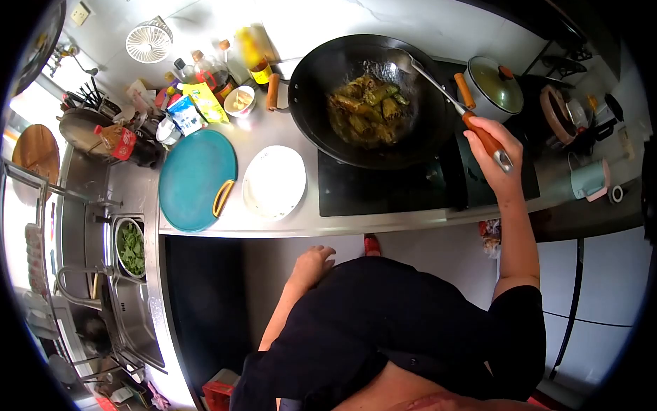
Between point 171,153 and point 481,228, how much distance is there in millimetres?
1769

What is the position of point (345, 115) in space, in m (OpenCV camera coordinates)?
(0.043, -0.228, 0.518)

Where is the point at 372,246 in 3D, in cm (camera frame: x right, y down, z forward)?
(26.4, 25.0, 128.3)

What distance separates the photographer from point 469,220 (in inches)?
21.79

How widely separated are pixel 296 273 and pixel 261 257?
77.7cm

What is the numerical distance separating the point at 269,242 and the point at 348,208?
2.256 feet

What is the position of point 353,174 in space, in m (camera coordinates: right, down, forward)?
(0.068, -0.083, 0.573)

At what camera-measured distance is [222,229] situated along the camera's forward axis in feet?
1.982

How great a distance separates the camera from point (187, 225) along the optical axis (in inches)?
23.57

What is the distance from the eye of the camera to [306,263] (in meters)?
0.474

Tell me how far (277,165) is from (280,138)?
0.147 m

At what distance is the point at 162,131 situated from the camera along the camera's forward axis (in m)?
0.585

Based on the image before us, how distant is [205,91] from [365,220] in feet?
1.999

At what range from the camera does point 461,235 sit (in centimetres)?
120.8

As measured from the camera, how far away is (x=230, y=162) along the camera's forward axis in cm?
62.0

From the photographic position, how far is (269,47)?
21.23 inches

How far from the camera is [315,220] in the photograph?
58.8 centimetres

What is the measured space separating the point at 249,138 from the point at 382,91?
1.450 feet
